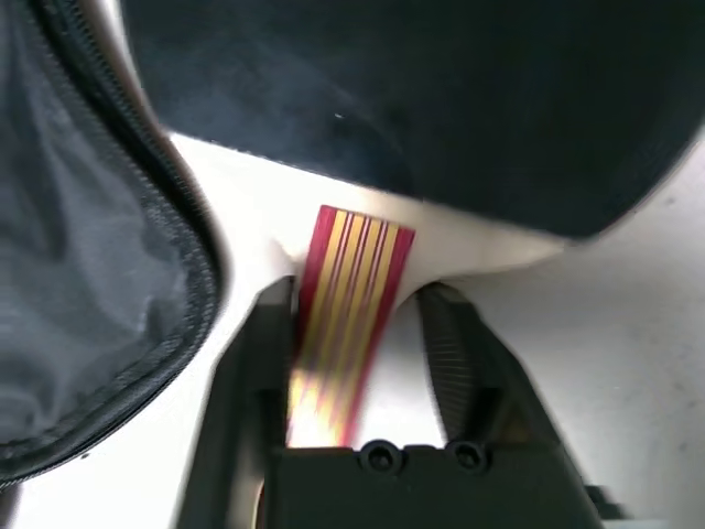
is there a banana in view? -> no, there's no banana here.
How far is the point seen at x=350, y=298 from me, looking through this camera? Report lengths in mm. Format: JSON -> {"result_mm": 116}
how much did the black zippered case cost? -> can't tell from a photo
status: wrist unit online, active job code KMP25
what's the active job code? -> it's KMP25
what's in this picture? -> a black gripper is around a red and yellow striped item on a pale surface, with a black zippered case on the left and a big dark smooth object at the top.
